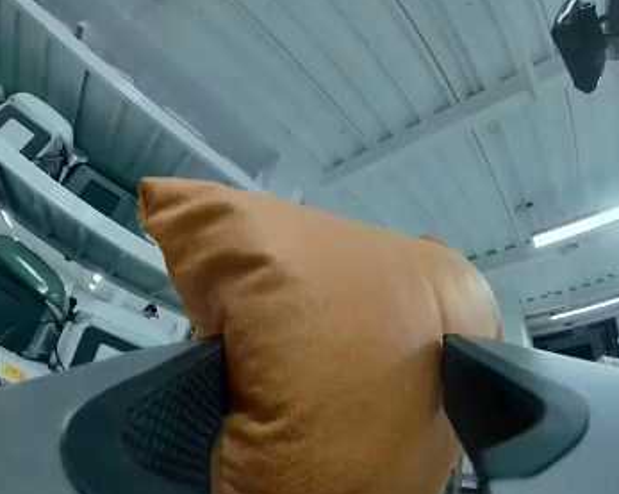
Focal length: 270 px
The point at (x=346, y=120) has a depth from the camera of 1.82 metres.
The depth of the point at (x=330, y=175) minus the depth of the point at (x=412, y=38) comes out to 0.97 metres.
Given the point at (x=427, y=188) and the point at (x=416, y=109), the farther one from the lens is the point at (x=427, y=188).
